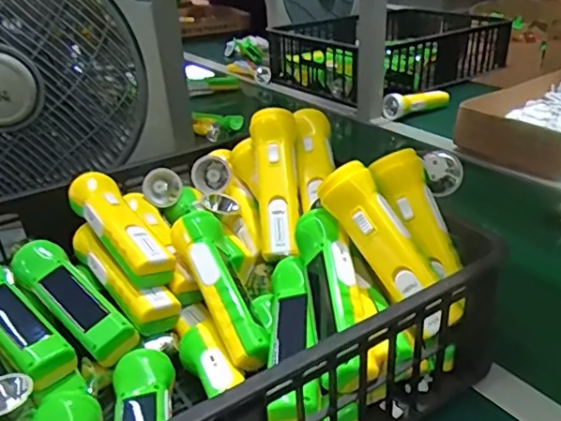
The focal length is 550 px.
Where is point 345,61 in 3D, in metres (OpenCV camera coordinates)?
(0.152, -0.346, 1.271)

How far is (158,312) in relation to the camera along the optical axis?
1.682 ft

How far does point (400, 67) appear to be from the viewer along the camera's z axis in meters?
1.282

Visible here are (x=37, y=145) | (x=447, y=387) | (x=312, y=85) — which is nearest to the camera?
(x=447, y=387)

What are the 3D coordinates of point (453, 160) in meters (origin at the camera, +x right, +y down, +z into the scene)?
(0.169, -0.048, 0.524)

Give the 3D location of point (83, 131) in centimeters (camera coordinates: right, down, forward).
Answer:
(-25.8, -10.4, 74.1)

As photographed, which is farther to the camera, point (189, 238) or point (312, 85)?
point (312, 85)

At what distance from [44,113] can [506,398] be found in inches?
23.47

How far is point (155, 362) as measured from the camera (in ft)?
1.606

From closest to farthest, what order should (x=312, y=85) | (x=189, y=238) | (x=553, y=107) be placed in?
(x=189, y=238)
(x=553, y=107)
(x=312, y=85)

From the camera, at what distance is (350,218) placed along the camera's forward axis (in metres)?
0.479

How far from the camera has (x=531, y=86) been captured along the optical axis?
3.785 feet

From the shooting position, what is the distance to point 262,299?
1.782 ft

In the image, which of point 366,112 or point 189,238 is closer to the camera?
point 189,238

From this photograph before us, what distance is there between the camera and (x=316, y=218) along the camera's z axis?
50.5 centimetres

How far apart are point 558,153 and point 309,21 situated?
0.938m

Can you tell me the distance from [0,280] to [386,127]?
83.4cm

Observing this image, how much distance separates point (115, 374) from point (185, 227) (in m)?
0.151

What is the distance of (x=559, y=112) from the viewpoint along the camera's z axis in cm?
108.1

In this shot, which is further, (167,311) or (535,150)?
(535,150)

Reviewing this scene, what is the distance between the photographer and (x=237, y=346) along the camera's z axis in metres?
0.472

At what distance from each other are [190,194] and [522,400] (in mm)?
417

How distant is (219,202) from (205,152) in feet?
0.300
